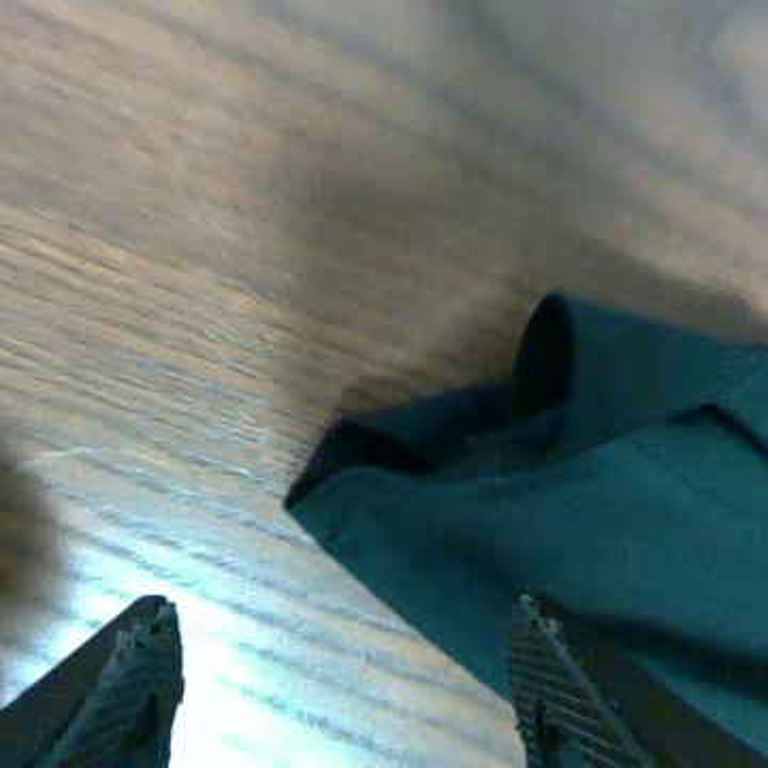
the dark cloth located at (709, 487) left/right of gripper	right
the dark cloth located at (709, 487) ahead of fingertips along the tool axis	8 centimeters
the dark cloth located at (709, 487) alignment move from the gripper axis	right: 10 centimeters, then down: 3 centimeters
